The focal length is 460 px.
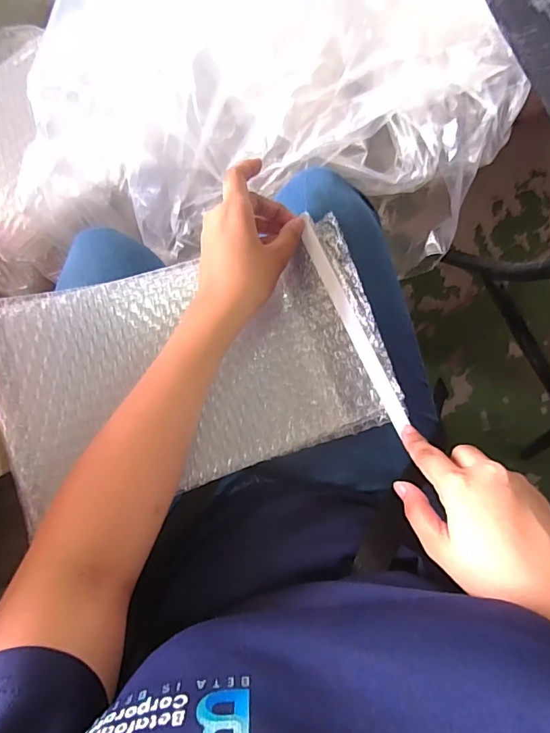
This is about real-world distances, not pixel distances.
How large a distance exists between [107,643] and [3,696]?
2.38 inches

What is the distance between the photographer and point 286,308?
0.406 m

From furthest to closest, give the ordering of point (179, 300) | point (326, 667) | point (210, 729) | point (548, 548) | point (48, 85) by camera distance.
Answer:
point (48, 85)
point (179, 300)
point (548, 548)
point (326, 667)
point (210, 729)

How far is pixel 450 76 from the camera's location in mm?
560

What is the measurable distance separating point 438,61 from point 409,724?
64.0 centimetres

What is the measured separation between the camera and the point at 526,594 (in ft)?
0.818

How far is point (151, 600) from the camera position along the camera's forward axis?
0.316 metres

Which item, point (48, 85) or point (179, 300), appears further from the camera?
point (48, 85)

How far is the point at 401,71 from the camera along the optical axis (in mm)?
575

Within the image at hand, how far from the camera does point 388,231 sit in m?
0.837

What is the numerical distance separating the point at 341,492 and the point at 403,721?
0.225m

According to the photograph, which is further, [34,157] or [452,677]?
[34,157]

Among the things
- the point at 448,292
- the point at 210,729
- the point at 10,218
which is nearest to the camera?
the point at 210,729

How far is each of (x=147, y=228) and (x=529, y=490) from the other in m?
0.496

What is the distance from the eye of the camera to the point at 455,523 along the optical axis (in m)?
0.282

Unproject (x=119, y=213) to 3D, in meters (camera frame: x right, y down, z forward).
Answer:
(-0.223, -0.218, 0.678)

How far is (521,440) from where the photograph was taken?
0.965m

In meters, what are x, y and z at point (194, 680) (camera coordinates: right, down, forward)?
(-0.032, 0.127, 0.180)

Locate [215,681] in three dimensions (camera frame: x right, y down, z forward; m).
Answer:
(-0.024, 0.127, 0.179)

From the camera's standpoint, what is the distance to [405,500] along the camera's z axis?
1.074ft

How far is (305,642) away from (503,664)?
0.081 metres

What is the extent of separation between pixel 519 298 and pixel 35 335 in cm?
92.8

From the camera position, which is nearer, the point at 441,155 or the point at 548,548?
the point at 548,548
